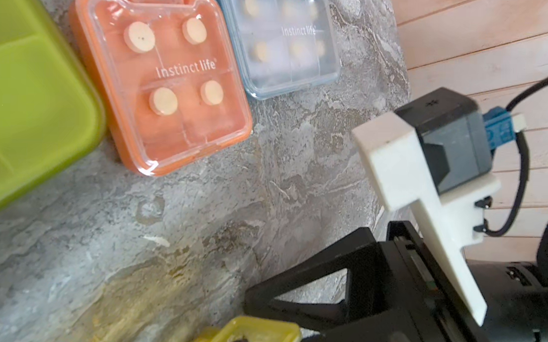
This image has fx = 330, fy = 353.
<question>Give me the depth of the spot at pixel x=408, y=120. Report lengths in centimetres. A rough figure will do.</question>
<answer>13</answer>
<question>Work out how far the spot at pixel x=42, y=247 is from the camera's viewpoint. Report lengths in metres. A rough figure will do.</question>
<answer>0.13</answer>
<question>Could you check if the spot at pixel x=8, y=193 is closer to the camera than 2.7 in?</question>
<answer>No.</answer>
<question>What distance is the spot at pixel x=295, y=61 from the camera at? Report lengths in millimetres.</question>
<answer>206</answer>
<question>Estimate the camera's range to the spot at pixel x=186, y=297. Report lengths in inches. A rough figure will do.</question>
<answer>7</answer>
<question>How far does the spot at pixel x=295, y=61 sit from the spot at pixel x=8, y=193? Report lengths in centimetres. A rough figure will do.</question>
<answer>15</answer>
